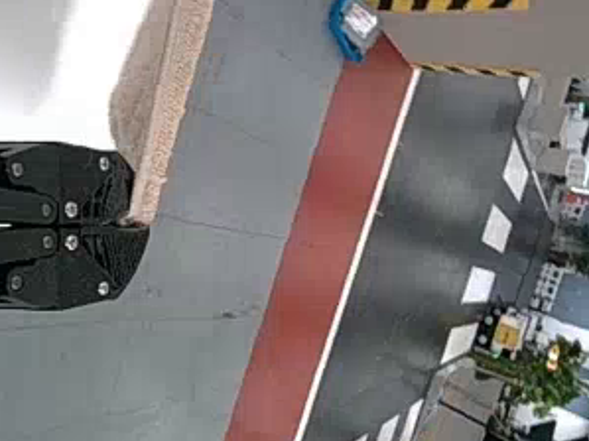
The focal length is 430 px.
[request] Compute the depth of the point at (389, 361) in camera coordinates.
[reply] 444 cm.
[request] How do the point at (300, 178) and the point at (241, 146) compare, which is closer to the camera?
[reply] The point at (241, 146).
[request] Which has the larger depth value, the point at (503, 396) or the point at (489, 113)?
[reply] The point at (503, 396).
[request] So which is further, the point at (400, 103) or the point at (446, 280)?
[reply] The point at (446, 280).
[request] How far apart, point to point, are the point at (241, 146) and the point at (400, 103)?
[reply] 156 cm.
